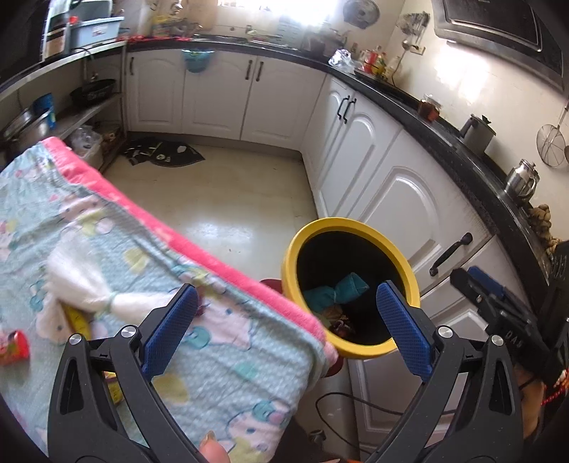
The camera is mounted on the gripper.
> Point to a yellow-rimmed bin, then give the depth in centimeters.
x=405, y=263, 40.0 cm
> Point to a patterned cloth-covered table.
x=117, y=249
> Give the pixel coordinates of a dark mat.
x=163, y=154
